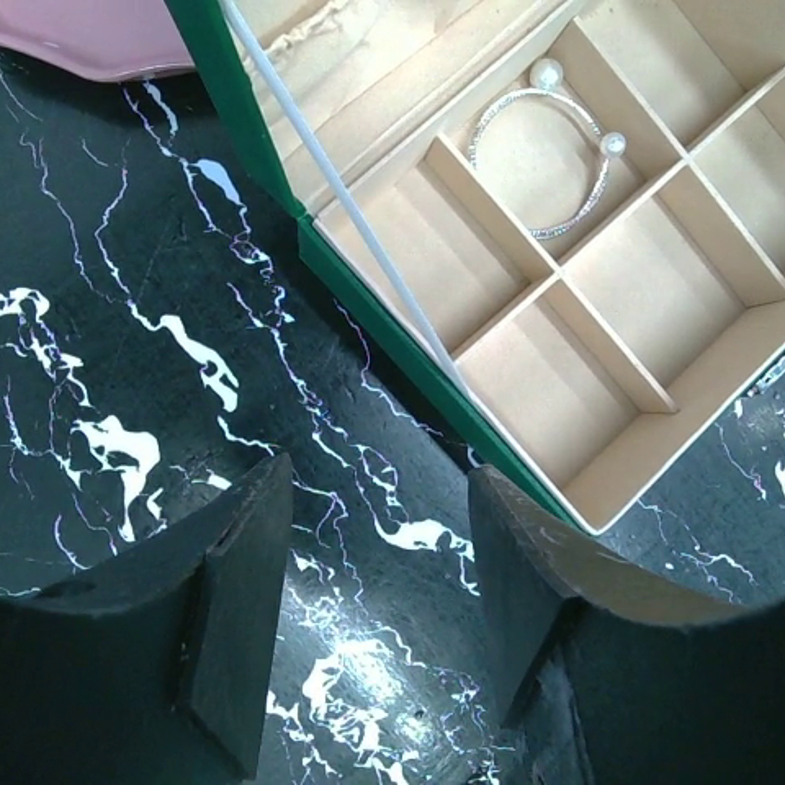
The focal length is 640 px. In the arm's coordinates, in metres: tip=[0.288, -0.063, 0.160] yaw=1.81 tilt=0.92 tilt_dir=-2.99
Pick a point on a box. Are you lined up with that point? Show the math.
Box: pixel (597, 342)
Spot straight below the gripper: (347, 453)
Offset right in the image ≈ 0.113 m
Offset up in the image ≈ 0.053 m
Image right, in the arm's axes = (cos(yaw), sin(yaw)) = (cos(1.81), sin(1.81)) = (-0.237, 0.972)
Image up, in the arm's axes = (-sin(yaw), cos(yaw)) = (-0.972, -0.237)
Move = offset right · image right + offset up · image up = 0.113 · (-0.237, 0.972) + 0.053 · (-0.972, -0.237) = (-0.078, 0.097) m
Goal = tip + move = (0.288, -0.063) + (-0.078, 0.097) = (0.210, 0.034) m
Length of the move = √((-0.078)² + 0.097²) = 0.124 m
Lined up (within 0.02 m)? 0.124 ≥ 0.02, so no
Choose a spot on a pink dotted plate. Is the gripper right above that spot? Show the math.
Pink dotted plate: pixel (100, 40)
Spot straight below the gripper: (347, 453)
Offset right in the image ≈ -0.112 m
Offset up in the image ≈ 0.181 m
Image right, in the arm's axes = (cos(yaw), sin(yaw)) = (cos(1.81), sin(1.81)) = (-0.237, 0.972)
Image up, in the arm's axes = (-sin(yaw), cos(yaw)) = (-0.972, -0.237)
Move = offset right · image right + offset up · image up = -0.112 · (-0.237, 0.972) + 0.181 · (-0.972, -0.237) = (-0.149, -0.152) m
Goal = tip + move = (0.288, -0.063) + (-0.149, -0.152) = (0.139, -0.215) m
Length of the move = √((-0.149)² + (-0.152)²) = 0.213 m
Lined up (within 0.02 m)? 0.213 ≥ 0.02, so no
